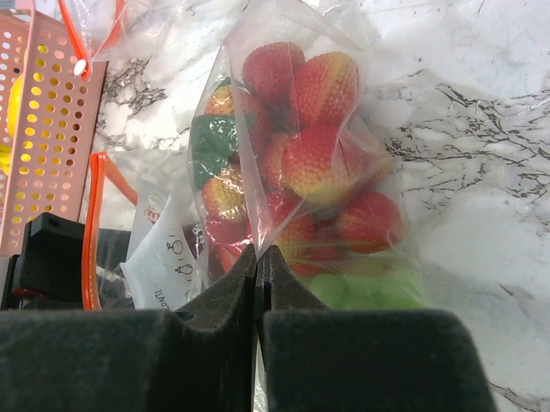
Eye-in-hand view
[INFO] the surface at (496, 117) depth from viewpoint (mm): 171
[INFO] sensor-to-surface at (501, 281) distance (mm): 168
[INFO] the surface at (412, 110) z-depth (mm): 197
